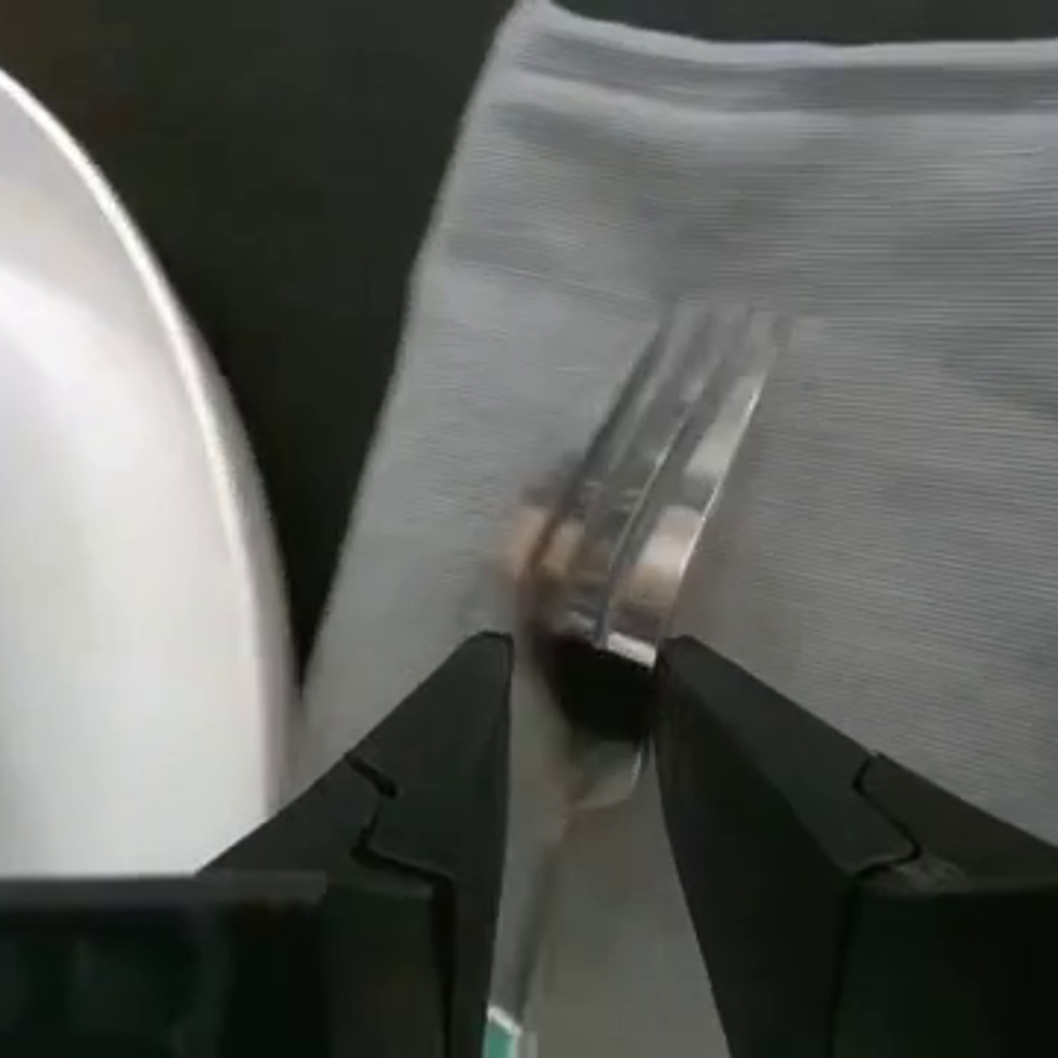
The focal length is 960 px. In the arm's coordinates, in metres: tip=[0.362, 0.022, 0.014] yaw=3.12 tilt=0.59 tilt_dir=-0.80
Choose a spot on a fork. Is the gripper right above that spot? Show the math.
Fork: at (648, 504)
Where the gripper would land: (621, 684)
Error right in the picture ≈ 0.003 m
Error up in the picture ≈ 0.022 m
Picture right, in the arm's axes = (cos(yaw), sin(yaw)) = (cos(3.12), sin(3.12)) = (-1.000, 0.022)
Picture up, in the arm's axes = (-sin(yaw), cos(yaw)) = (-0.022, -1.000)
Move = error right * picture right + error up * picture up = 0.003 * (-1.000, 0.022) + 0.022 * (-0.022, -1.000) = (-0.003, -0.022) m
Target = tip + move = (0.362, 0.022) + (-0.003, -0.022) = (0.359, 0.000) m
Length of the move = sqrt((-0.003)^2 + (-0.022)^2) = 0.022 m
Lined up (within 0.02 m)? 0.022 >= 0.02, so no
